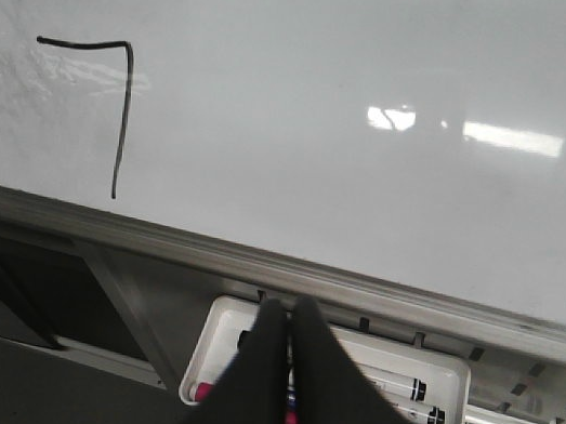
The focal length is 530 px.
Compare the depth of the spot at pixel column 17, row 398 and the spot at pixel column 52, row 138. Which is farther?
The spot at pixel column 17, row 398
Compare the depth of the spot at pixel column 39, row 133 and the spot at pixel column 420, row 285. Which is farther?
The spot at pixel column 39, row 133
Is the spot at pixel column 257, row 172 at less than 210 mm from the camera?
No
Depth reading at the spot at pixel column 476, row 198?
Roughly 246 mm
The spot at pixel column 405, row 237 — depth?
Roughly 260 mm
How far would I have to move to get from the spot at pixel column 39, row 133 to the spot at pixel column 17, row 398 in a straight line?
Roughly 993 mm
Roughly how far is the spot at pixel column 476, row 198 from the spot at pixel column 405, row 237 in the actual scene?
Roughly 38 mm
